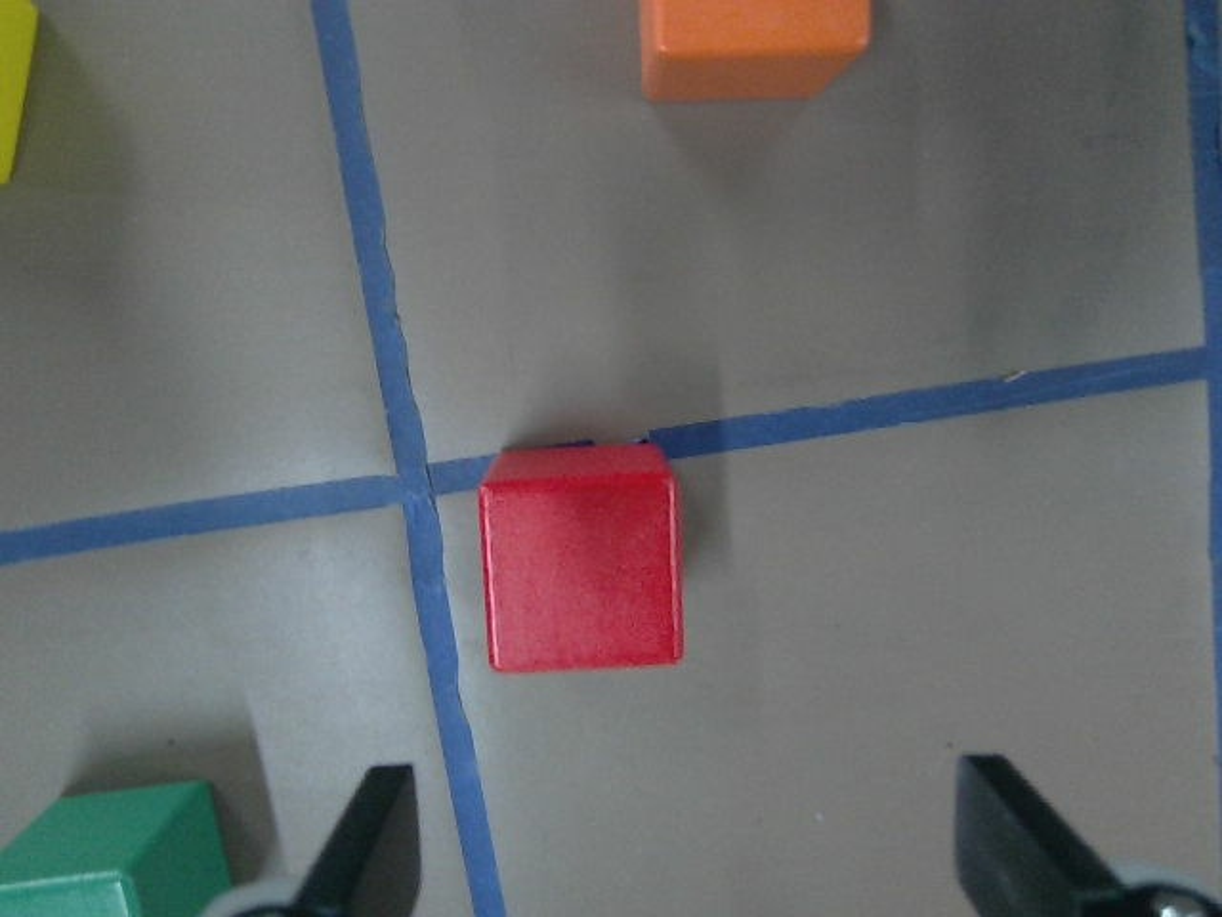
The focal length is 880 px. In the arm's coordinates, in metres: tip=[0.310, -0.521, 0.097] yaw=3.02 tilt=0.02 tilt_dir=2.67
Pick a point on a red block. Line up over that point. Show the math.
Red block: pixel (579, 524)
Spot straight below the gripper: (658, 668)
Gap right in the picture: about -0.020 m
Gap up in the picture: about 0.037 m
Picture right, in the arm's axes = (cos(yaw), sin(yaw)) = (cos(3.02), sin(3.02)) = (-0.993, 0.121)
Picture up, in the arm's axes = (-sin(yaw), cos(yaw)) = (-0.121, -0.993)
Move = gap right * picture right + gap up * picture up = -0.020 * (-0.993, 0.121) + 0.037 * (-0.121, -0.993) = (0.015, -0.039) m
New position = tip + move = (0.310, -0.521) + (0.015, -0.039) = (0.325, -0.560) m
Distance to move = sqrt(0.015^2 + (-0.039)^2) = 0.042 m
Already lined up (within 0.02 m)? 0.042 >= 0.02, so no
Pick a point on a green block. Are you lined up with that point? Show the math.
Green block: pixel (134, 851)
Spot straight below the gripper: (658, 668)
Gap right in the picture: about -0.142 m
Gap up in the picture: about -0.053 m
Picture right, in the arm's axes = (cos(yaw), sin(yaw)) = (cos(3.02), sin(3.02)) = (-0.993, 0.121)
Picture up, in the arm's axes = (-sin(yaw), cos(yaw)) = (-0.121, -0.993)
Move = gap right * picture right + gap up * picture up = -0.142 * (-0.993, 0.121) + (-0.053) * (-0.121, -0.993) = (0.147, 0.035) m
New position = tip + move = (0.310, -0.521) + (0.147, 0.035) = (0.457, -0.486) m
Distance to move = sqrt(0.147^2 + 0.035^2) = 0.151 m
Lined up (within 0.02 m)? 0.151 >= 0.02, so no
